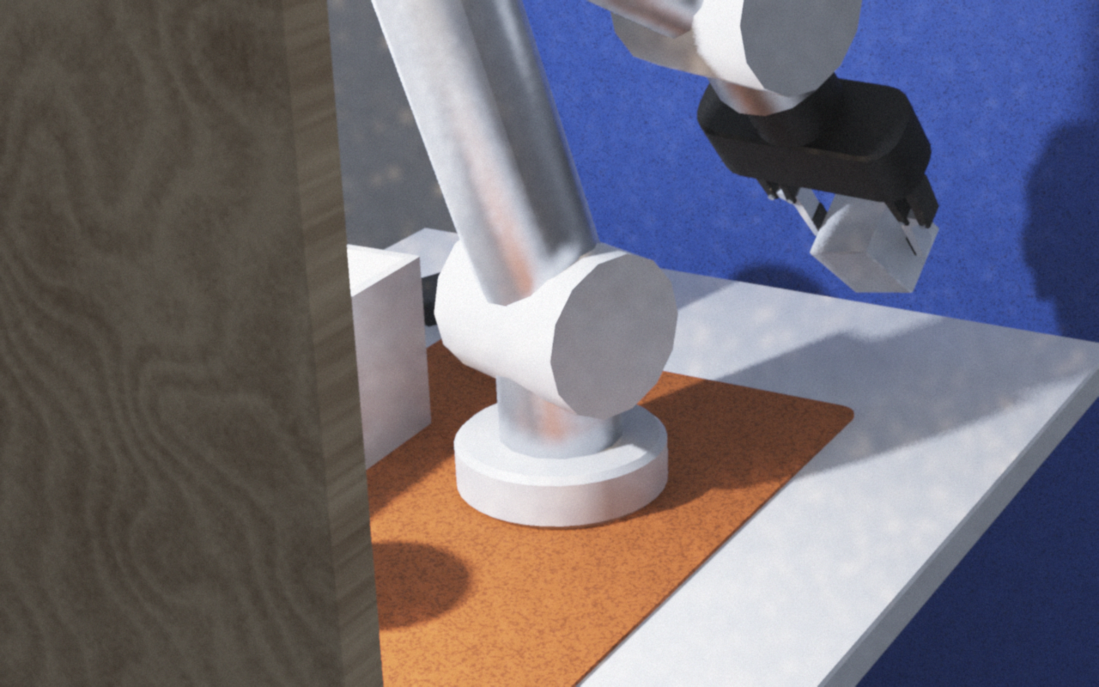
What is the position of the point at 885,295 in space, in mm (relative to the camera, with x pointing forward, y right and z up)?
(1676, 281, 40)

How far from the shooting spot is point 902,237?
138.1cm

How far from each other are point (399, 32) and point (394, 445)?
33.4cm

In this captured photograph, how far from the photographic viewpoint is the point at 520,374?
118.5 centimetres

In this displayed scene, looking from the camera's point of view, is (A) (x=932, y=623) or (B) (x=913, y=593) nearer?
(B) (x=913, y=593)

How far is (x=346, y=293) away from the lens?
60.5 cm

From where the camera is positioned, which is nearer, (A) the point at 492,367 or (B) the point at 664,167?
(A) the point at 492,367

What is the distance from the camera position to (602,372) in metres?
1.18

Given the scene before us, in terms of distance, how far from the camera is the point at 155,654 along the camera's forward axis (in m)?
0.69

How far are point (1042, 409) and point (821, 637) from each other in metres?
0.34

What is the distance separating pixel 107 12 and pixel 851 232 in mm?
859

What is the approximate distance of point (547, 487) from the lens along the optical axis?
119.2cm

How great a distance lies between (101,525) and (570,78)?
1.14m

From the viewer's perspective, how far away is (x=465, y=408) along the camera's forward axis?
1375 mm

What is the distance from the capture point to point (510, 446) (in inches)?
48.34

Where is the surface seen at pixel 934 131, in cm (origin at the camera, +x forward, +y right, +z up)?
(160.1, 30.8, 16.9)

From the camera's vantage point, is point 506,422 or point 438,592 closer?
point 438,592
